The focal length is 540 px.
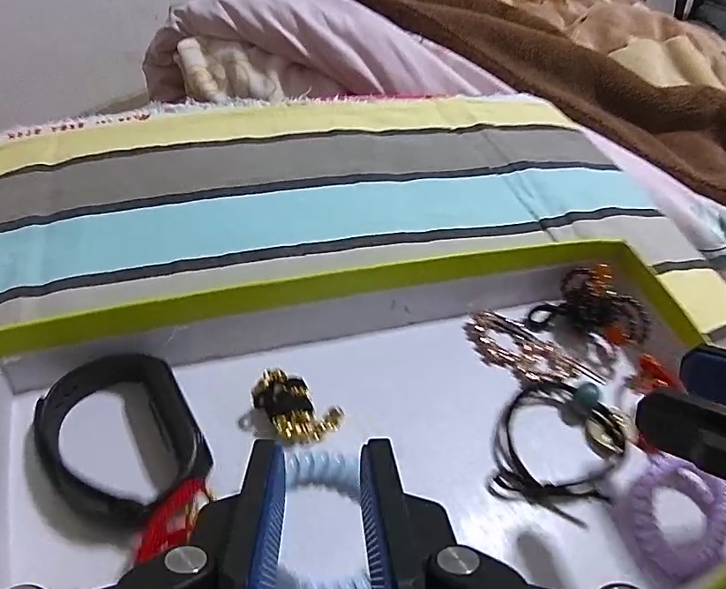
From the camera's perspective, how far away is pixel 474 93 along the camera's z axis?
49.7cm

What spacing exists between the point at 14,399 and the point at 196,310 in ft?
0.264

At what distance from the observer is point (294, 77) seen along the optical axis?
550 millimetres

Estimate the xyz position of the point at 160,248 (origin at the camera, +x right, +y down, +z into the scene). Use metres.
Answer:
(-0.095, -0.022, 0.243)

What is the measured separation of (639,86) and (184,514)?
2.182 feet

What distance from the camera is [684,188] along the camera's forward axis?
1.494 feet

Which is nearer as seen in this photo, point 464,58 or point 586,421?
point 586,421

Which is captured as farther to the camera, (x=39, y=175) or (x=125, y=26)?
(x=125, y=26)

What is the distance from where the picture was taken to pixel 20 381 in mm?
167

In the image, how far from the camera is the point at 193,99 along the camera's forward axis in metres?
0.579

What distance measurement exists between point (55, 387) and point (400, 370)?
0.129 m

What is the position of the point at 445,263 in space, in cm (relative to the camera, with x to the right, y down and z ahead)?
(3.3, -1.2, 21.3)

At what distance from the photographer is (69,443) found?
16.4 centimetres

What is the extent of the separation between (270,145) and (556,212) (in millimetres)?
175

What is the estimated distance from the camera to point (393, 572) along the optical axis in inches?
3.01

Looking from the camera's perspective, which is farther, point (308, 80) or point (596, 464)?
point (308, 80)

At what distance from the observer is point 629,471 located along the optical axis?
0.622 ft

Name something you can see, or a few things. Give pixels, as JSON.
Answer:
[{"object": "black band", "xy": [118, 431]}]
